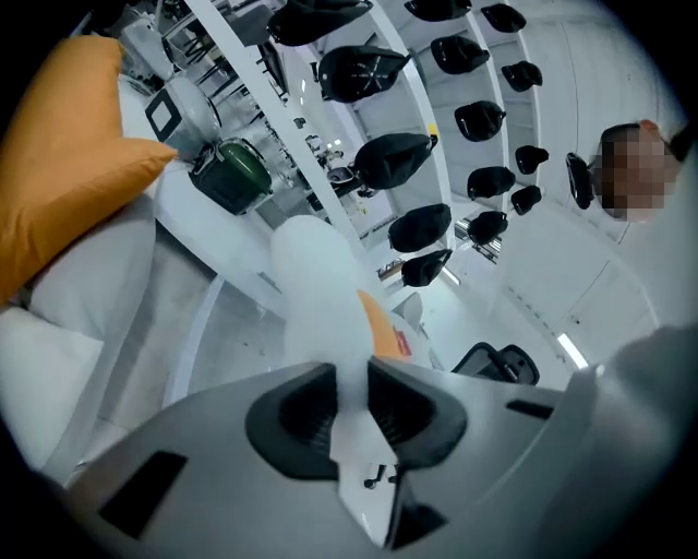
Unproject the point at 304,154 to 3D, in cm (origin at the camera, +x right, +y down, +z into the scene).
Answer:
(-11.6, -32.7, 36.4)

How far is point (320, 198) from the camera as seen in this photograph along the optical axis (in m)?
0.450

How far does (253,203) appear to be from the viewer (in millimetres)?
673

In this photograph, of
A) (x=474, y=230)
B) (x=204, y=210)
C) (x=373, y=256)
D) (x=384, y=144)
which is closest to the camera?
(x=384, y=144)

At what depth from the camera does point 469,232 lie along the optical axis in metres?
0.735

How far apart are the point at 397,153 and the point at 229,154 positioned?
23.87 inches

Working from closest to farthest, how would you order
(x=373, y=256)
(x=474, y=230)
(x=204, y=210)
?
(x=204, y=210) < (x=474, y=230) < (x=373, y=256)

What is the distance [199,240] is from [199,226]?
63 millimetres

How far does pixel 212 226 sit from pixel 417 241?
0.762 metres

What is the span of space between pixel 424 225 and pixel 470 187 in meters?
0.329

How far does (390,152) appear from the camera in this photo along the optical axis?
0.340m

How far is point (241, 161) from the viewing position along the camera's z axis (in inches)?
19.71

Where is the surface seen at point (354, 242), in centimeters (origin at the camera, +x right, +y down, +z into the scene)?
(2.0, -13.3, 58.9)

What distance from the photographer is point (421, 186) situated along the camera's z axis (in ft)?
2.141

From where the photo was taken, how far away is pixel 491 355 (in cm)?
71.0

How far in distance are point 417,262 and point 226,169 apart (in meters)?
0.892

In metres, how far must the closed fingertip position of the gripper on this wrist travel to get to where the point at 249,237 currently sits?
0.816

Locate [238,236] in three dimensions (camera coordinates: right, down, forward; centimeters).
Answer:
(-48.6, -18.9, 63.3)

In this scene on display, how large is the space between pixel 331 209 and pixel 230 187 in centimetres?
47.2

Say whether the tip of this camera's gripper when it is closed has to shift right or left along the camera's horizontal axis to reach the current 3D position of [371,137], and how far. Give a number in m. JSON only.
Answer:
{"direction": "right", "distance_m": 0.118}

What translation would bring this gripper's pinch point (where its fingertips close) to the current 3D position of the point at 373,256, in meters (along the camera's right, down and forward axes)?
(0.166, -0.223, 1.067)

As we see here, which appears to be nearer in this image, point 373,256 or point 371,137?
point 371,137

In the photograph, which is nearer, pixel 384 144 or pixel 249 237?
pixel 384 144

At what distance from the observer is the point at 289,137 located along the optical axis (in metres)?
0.326

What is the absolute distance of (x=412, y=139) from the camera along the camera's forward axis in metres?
0.346
